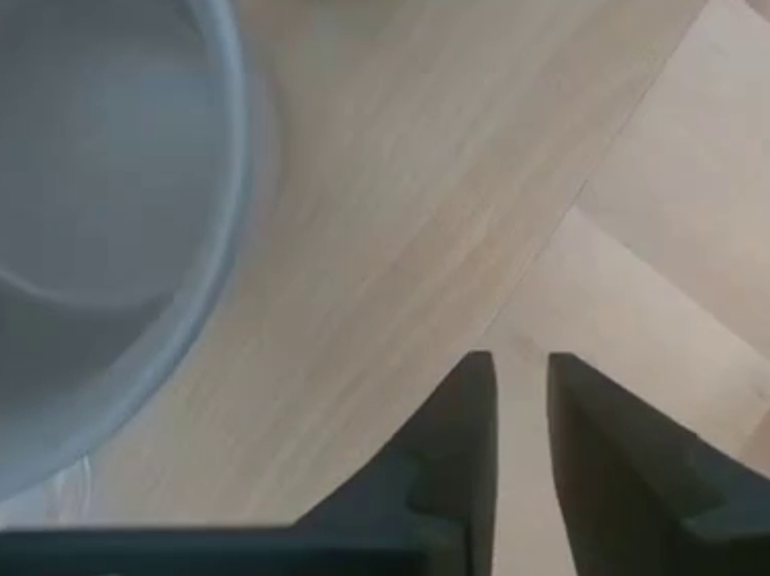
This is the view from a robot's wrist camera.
Tell the distance of the fingers tips to the grey mug located at x=9, y=197.
1: 28.4 cm 2: 14.4 cm
=> 2
